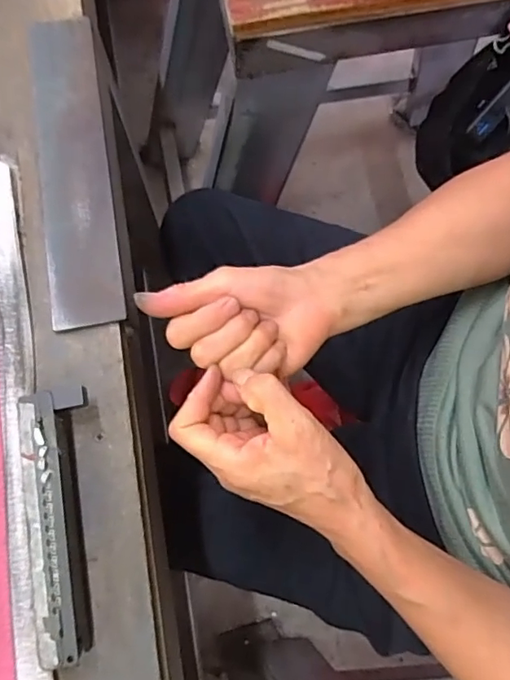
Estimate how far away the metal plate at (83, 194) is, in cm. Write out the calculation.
Edge pixels: (62, 20), (89, 328)
Real span ≈ 22.5 cm
Span in the image = √((89 − 62)² + (328 − 20)²) = 309 px
Focal length ≈ 520 px
Depth = focal length × real span / span in the image = 520 × 22.5 / 309 = 37.9 cm
